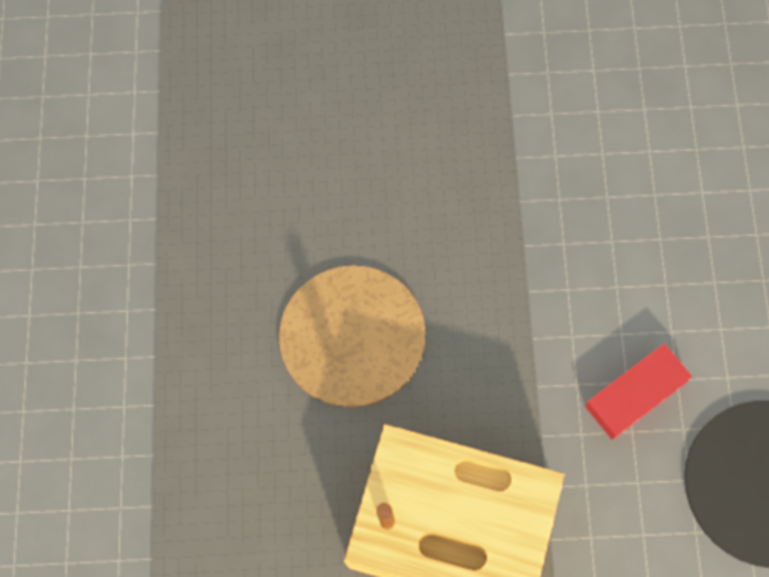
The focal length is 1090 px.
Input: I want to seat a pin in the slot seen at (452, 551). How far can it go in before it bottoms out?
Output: about 1.9 cm
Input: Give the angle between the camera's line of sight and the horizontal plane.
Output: about 71°
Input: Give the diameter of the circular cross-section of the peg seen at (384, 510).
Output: about 0.8 cm
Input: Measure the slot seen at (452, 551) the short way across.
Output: about 1.4 cm
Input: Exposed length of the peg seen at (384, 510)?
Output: about 4.4 cm
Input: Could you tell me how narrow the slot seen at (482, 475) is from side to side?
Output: about 1.3 cm
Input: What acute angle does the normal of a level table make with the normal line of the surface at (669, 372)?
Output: about 0°
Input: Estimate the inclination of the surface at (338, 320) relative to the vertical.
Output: about 90°
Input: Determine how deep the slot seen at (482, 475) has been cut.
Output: about 0.8 cm
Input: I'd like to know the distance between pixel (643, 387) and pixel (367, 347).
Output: about 15.9 cm
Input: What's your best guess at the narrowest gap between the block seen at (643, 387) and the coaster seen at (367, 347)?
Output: about 9.8 cm
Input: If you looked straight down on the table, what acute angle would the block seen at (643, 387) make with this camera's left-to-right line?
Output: about 36°
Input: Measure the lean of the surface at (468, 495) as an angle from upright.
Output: about 90°
